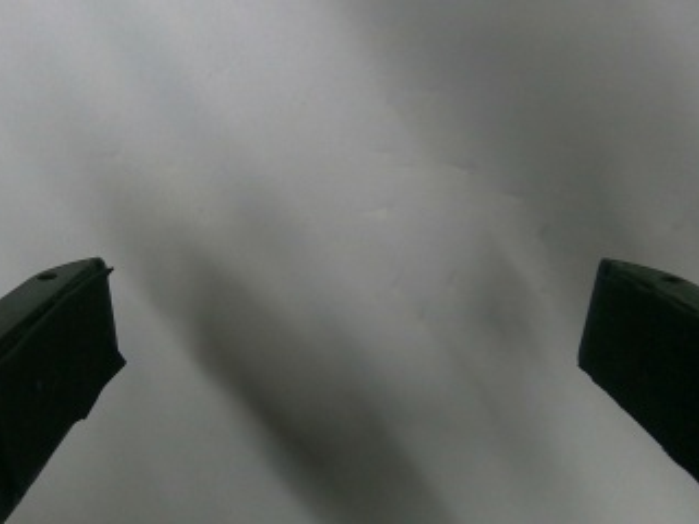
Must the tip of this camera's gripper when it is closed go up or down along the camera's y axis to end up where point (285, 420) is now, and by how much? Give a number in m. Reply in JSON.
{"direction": "down", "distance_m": 0.035}

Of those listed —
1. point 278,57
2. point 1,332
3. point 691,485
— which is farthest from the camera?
point 691,485

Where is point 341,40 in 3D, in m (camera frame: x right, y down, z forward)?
(-0.002, -0.050, 0.108)

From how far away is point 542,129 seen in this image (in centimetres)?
11.5

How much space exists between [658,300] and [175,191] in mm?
99

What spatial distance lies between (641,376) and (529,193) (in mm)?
50

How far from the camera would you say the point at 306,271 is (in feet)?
0.385

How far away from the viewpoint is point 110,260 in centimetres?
11.4

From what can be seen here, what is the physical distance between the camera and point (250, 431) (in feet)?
0.408

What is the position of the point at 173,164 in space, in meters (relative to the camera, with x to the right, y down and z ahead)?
(-0.042, -0.023, 0.110)

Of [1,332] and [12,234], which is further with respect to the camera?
[12,234]

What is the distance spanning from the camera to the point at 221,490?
127 mm

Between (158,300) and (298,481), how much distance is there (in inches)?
2.43

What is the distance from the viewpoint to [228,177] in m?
0.112

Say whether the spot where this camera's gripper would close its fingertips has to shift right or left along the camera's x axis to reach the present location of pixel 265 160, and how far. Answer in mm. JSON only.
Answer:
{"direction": "left", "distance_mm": 19}

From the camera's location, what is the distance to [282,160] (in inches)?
4.41

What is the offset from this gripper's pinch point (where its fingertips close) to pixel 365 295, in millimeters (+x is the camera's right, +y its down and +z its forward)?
(5, 2, 7)

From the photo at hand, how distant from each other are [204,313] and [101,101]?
0.056 metres

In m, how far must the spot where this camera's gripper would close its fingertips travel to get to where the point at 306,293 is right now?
0.011

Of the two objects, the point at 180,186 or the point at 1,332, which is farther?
the point at 180,186

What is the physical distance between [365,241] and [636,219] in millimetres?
65

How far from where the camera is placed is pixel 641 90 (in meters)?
0.114

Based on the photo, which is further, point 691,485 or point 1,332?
point 691,485

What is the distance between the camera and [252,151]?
11.1 centimetres

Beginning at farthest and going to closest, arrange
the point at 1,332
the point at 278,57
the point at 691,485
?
1. the point at 691,485
2. the point at 278,57
3. the point at 1,332

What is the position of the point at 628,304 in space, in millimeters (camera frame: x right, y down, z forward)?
(46, 7, 83)

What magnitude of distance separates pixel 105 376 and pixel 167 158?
0.053 meters
